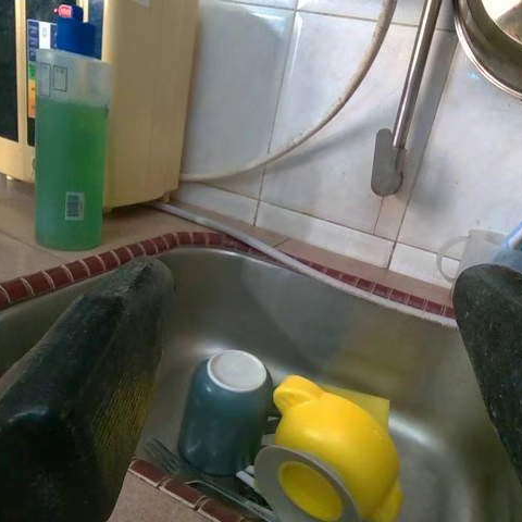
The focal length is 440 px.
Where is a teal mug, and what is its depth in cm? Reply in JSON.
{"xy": [230, 394], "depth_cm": 37.6}
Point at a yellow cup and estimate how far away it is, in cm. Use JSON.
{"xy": [322, 424], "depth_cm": 34.8}
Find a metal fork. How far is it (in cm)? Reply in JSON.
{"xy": [160, 454], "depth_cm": 41.2}
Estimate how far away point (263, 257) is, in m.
0.520
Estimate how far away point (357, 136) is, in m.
0.524
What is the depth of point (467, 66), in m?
0.463
